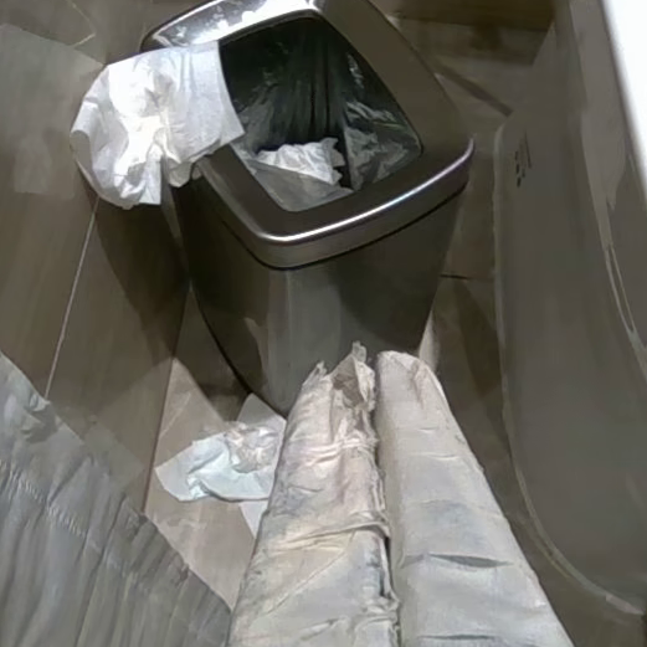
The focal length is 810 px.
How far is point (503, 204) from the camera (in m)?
0.849
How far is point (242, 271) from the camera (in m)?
0.573
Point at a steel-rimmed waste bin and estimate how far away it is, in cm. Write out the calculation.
Position in the image: (313, 266)
Edges: (182, 237), (455, 107)
Size in pixels = sqrt((455 - 182)^2 + (237 - 107)^2) = 302 px
True size: about 21.6 cm
Depth = focal length * true size / size in pixels = 810 * 21.6 / 302 = 57.9 cm
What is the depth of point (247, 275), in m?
0.571
